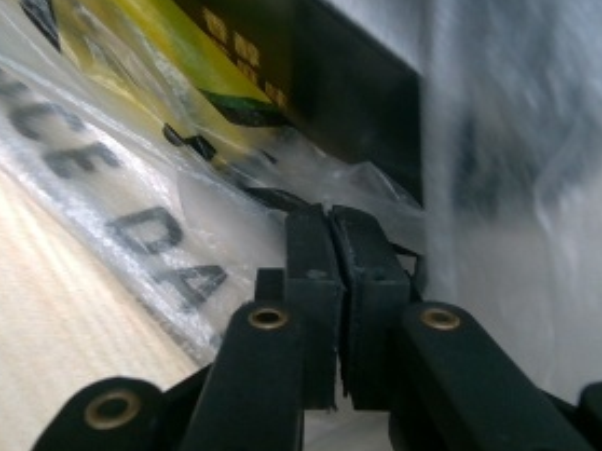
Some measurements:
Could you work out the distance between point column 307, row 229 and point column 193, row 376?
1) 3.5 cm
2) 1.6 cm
1
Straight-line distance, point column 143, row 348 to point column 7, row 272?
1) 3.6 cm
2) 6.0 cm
1
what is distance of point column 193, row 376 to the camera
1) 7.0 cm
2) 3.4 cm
1
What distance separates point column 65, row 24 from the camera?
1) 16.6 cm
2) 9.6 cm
2
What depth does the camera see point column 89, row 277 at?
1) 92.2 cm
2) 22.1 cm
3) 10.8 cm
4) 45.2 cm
3
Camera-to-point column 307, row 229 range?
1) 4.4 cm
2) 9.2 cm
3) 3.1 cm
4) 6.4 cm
2
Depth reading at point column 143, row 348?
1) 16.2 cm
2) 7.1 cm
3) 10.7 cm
3
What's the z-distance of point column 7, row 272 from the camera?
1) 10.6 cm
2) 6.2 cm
1
